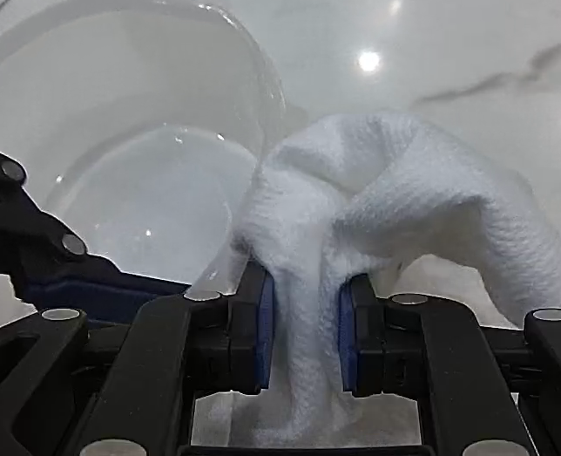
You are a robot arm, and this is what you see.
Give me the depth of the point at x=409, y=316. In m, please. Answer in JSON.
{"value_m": 0.099}

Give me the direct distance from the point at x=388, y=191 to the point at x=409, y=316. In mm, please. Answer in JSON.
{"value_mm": 30}

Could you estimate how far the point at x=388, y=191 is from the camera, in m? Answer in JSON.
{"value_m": 0.122}

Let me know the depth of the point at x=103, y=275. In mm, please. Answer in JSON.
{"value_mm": 167}

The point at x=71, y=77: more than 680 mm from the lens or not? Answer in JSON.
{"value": false}

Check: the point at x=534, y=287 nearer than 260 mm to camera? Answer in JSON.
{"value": true}

